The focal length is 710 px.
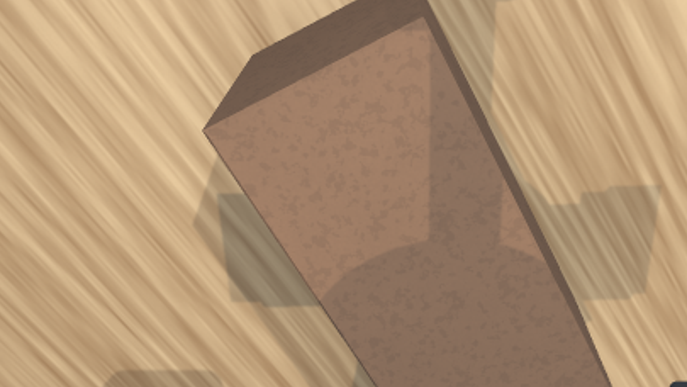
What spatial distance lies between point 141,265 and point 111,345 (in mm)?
33

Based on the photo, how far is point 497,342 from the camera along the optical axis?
0.158 m

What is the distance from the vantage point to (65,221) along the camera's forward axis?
0.218 m

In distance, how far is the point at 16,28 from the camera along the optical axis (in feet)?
0.633

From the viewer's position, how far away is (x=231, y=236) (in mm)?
217

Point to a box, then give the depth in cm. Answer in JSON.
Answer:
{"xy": [418, 236], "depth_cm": 14.7}

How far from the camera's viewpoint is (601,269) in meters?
0.215

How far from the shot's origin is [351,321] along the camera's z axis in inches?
6.19

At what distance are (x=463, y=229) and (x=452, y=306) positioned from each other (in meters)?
0.019

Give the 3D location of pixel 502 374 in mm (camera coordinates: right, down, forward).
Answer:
(37, 42, 161)

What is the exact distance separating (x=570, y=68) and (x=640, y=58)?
0.019 m

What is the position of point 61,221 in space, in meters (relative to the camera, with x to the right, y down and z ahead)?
(-0.083, 0.008, 0.218)

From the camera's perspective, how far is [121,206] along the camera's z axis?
215 millimetres

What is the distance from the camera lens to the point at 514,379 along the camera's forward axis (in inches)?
6.38
